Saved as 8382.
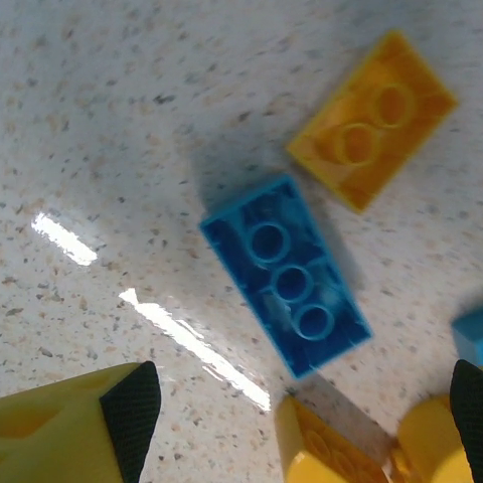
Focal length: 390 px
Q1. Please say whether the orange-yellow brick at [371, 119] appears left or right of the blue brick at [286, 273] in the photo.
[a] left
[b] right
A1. [b] right

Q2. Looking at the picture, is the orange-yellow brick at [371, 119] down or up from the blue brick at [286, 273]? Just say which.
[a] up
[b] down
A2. [a] up

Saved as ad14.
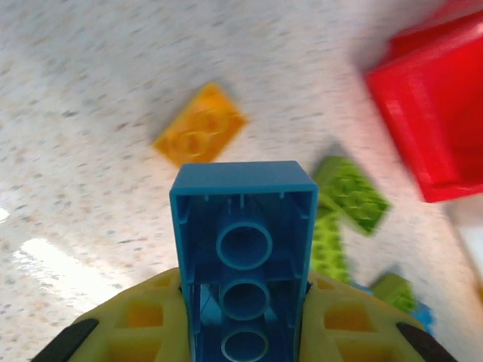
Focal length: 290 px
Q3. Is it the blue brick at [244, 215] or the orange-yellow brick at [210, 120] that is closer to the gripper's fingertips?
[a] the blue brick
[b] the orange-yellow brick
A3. [a] the blue brick

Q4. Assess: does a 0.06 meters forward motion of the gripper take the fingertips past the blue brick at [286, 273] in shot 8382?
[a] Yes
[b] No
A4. [a] Yes

